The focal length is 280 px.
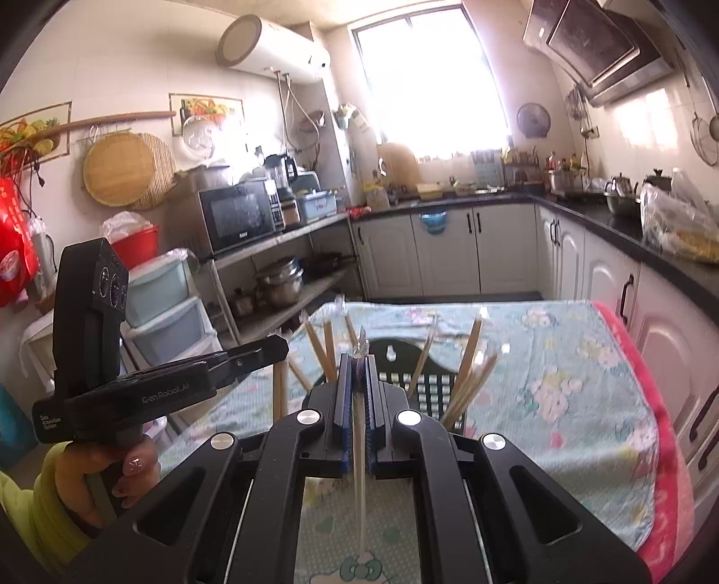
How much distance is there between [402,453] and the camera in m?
0.066

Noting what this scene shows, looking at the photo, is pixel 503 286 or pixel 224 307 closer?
pixel 224 307

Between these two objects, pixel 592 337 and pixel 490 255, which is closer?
pixel 592 337

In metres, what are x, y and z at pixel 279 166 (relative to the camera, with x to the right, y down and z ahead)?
(-0.417, -0.693, 1.330)

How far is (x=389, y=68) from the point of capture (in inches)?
72.97

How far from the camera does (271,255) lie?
170.2 centimetres

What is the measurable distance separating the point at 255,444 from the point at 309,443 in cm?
1.6

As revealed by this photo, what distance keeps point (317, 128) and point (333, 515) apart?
89.90 inches

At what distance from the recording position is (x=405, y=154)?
2.059 meters

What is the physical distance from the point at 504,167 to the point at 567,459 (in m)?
2.109

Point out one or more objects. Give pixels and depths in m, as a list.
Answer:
- basket [395,355]: 0.296 m
- microwave [237,220]: 1.053 m

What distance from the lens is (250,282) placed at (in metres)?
1.522

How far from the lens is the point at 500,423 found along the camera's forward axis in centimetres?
31.1

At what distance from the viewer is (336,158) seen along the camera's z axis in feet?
6.553

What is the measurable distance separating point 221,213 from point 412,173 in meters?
1.635

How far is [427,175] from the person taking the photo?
6.787ft

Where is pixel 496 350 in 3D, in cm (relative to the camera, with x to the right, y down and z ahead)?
(26.1, 10.2, 46.3)

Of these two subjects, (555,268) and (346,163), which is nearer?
(555,268)
